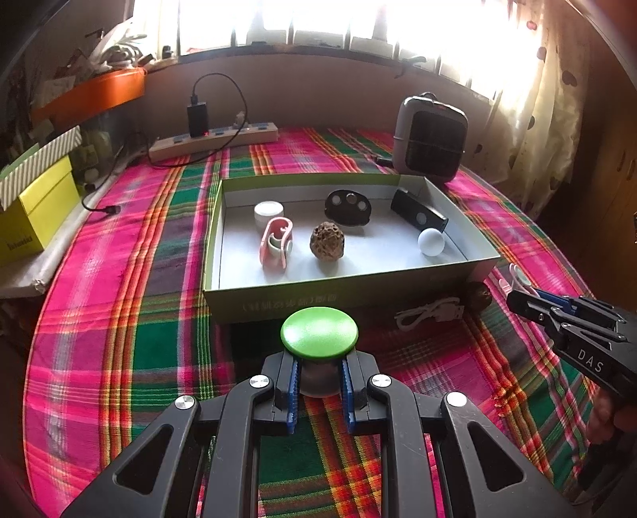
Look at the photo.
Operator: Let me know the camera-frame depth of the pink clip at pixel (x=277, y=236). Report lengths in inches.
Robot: 8.1
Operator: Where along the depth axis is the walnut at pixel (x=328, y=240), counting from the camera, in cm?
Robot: 18.6
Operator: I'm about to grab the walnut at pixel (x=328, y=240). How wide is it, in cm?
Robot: 2.6
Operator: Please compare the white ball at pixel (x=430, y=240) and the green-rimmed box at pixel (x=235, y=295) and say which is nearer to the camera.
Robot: green-rimmed box
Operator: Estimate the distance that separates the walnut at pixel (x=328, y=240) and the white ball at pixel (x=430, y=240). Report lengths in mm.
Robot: 99
